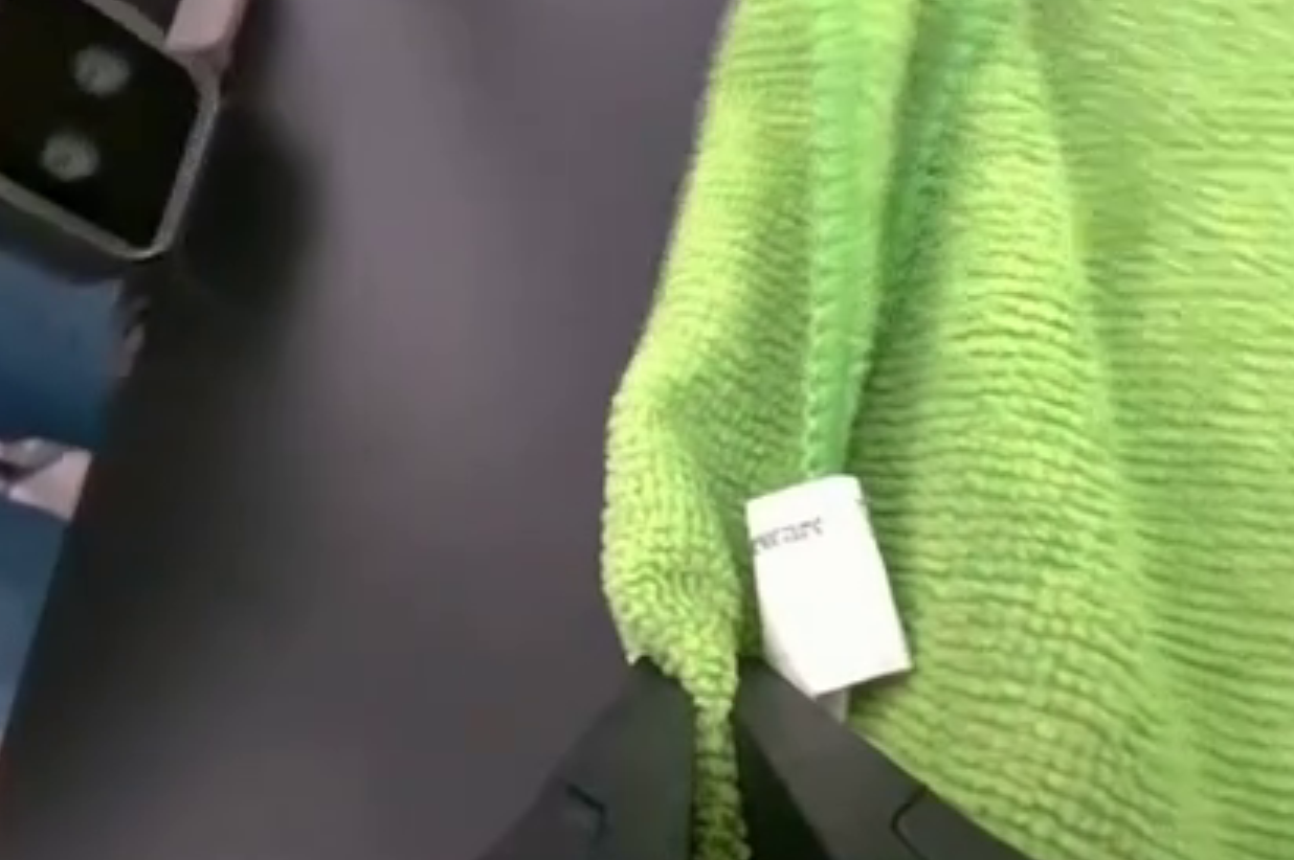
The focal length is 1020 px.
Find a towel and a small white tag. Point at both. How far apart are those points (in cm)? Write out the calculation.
Towel: at (1141, 268), depth ≈ 11.1 cm
Small white tag: at (837, 645), depth ≈ 10.3 cm
Difference across the image ≈ 5.3 cm
Depth difference = 11.1 - 10.3 = 0.8 cm
Distance = √(difference across the image² + depth difference²) = √(5.3² + 0.8²) = 5.4 cm
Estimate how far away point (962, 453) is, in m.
0.107
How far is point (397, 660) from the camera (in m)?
0.151
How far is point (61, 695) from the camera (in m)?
0.190
